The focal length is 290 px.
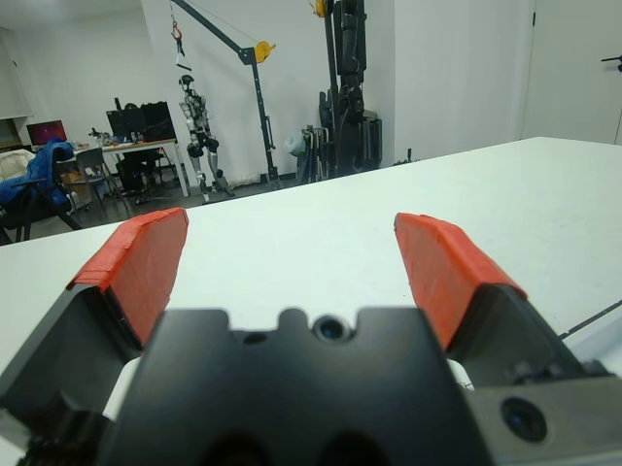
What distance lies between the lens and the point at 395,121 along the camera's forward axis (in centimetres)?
283.9

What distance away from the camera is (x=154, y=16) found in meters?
2.781

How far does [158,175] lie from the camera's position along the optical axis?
372.2 cm

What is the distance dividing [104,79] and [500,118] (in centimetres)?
440.9

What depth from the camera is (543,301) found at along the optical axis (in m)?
0.241

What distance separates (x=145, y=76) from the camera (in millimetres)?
3491

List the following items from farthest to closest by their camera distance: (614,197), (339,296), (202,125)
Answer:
(202,125)
(614,197)
(339,296)

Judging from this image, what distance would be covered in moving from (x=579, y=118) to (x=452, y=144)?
0.977m

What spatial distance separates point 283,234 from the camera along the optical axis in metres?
0.411

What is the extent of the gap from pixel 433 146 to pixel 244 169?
209.0 centimetres

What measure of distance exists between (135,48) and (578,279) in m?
4.388

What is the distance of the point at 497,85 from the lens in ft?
9.122

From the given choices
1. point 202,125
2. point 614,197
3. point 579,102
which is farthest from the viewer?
point 202,125

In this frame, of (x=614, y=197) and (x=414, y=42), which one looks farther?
(x=414, y=42)

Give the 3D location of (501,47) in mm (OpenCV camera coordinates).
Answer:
(1930, -1817, 2642)

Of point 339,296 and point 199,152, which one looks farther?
point 199,152

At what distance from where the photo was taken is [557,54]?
235.7 centimetres

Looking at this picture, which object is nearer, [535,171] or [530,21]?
[535,171]

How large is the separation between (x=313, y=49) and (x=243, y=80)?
811 millimetres

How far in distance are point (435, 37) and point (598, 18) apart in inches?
45.68

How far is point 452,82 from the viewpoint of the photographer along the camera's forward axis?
274.4 cm

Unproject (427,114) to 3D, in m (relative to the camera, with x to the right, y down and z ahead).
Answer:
(1.309, -1.266, 2.841)

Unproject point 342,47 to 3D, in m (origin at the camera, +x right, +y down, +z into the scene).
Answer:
(0.288, -1.132, 1.676)
